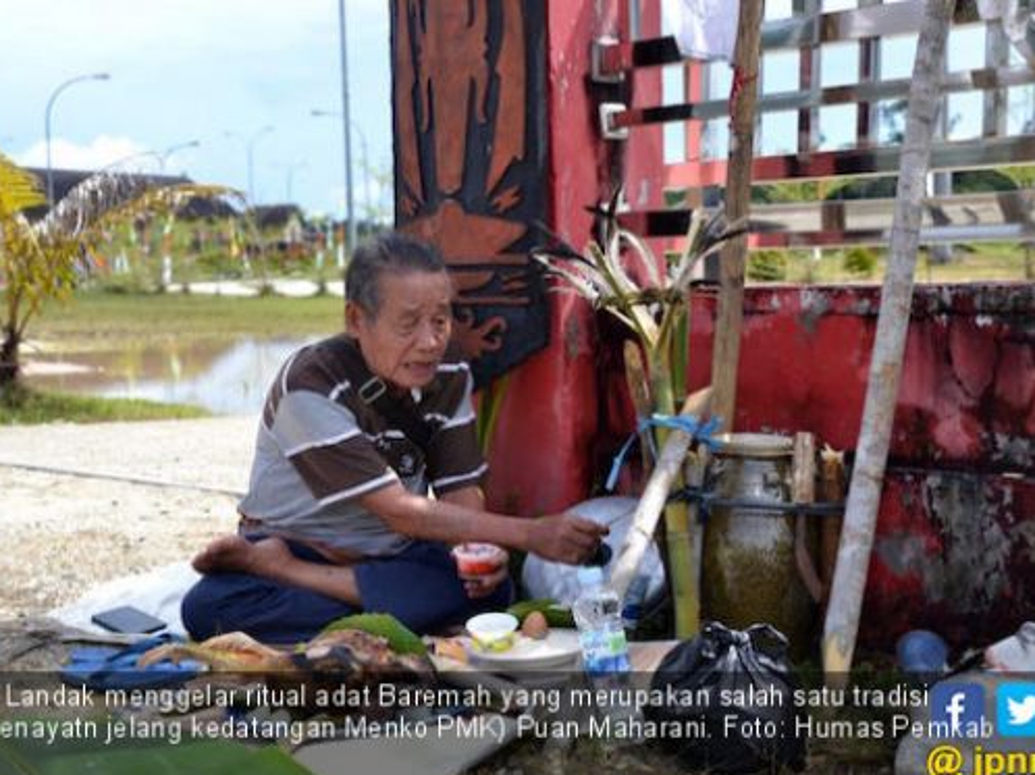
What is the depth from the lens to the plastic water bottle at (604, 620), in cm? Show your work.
Edge pixels: (590, 566), (607, 674)
Real size across the line of sight ≈ 25.5 cm
Apparent size = √((607 − 590)² + (674 − 566)²) = 109 px
Focal length ≈ 1170 px
Depth = focal length × real size ÷ apparent size = 1170 × 25.5 ÷ 109 = 273.7 cm
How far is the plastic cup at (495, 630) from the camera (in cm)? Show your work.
Edge pixels: (464, 628), (518, 628)
Real size across the line of sight ≈ 13.1 cm
Apparent size = 518 − 464 = 54 px
Depth = focal length × real size ÷ apparent size = 1170 × 13.1 ÷ 54 = 283.8 cm
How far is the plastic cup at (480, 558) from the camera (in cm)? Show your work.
Edge pixels: (455, 562), (508, 556)
Real size across the line of sight ≈ 14.5 cm
Apparent size = √((508 − 455)² + (562 − 556)²) = 53 px
Depth = focal length × real size ÷ apparent size = 1170 × 14.5 ÷ 53 = 320.1 cm
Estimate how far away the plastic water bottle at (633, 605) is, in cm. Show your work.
Edge pixels: (637, 576), (631, 634)
Real size across the line of sight ≈ 17.1 cm
Apparent size = √((637 − 631)² + (634 − 576)²) = 58 px
Depth = focal length × real size ÷ apparent size = 1170 × 17.1 ÷ 58 = 344.9 cm
